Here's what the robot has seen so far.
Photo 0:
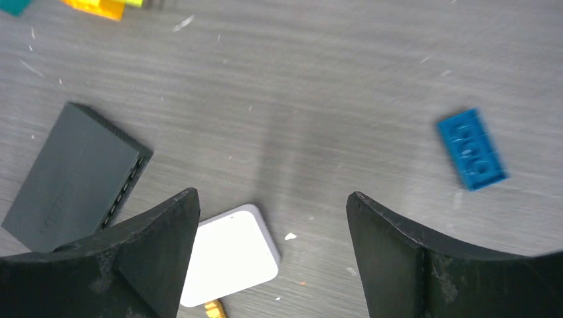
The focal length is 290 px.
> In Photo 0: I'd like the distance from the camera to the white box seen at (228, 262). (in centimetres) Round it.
26 cm
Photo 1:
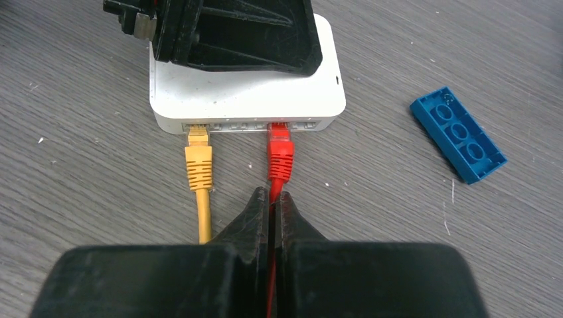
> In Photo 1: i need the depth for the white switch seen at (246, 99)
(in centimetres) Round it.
15 cm
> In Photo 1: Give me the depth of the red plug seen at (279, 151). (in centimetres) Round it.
15 cm
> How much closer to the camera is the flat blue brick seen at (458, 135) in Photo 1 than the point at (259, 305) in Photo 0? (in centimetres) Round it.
9 cm
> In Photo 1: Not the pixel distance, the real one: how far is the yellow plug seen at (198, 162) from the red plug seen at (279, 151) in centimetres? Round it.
4 cm
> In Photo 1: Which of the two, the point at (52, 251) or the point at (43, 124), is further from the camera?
the point at (43, 124)
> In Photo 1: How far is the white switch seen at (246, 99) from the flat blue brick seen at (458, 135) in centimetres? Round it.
15 cm
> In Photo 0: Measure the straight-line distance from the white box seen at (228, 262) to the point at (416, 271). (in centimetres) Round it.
21 cm
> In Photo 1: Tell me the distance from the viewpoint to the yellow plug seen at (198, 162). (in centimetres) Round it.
14 cm
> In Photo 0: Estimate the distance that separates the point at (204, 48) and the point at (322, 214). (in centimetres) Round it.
20 cm
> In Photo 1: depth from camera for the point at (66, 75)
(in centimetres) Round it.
16 cm
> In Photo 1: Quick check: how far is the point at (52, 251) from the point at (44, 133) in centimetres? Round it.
6 cm
